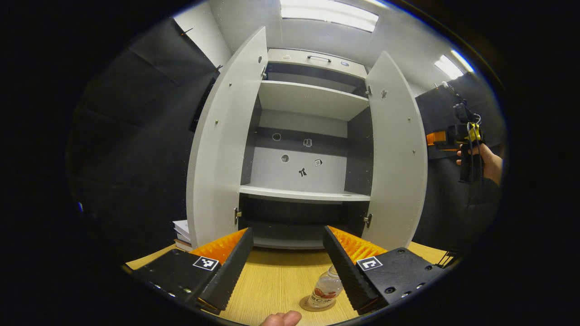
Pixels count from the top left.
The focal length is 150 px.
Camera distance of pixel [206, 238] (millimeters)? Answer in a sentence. The camera sees pixel [206, 238] at a depth of 187 mm.
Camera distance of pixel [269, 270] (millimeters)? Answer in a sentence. The camera sees pixel [269, 270] at a depth of 404 mm.
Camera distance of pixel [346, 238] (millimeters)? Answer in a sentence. The camera sees pixel [346, 238] at a depth of 113 mm.
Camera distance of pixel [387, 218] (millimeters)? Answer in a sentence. The camera sees pixel [387, 218] at a depth of 346 mm.
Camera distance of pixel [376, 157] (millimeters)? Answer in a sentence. The camera sees pixel [376, 157] at a depth of 459 mm.
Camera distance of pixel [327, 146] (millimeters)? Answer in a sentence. The camera sees pixel [327, 146] at a depth of 729 mm.
